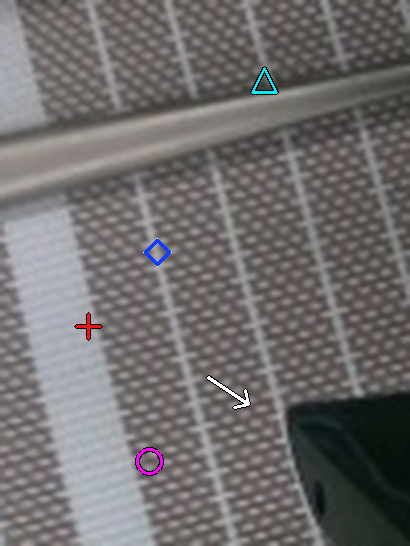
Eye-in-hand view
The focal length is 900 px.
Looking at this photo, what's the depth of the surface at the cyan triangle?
146 mm

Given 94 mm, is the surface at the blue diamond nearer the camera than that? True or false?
false

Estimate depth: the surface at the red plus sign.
149 mm

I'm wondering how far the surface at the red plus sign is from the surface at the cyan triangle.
49 mm

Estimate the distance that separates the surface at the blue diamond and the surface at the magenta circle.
33 mm

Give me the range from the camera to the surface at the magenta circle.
150 mm

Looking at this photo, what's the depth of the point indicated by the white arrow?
149 mm

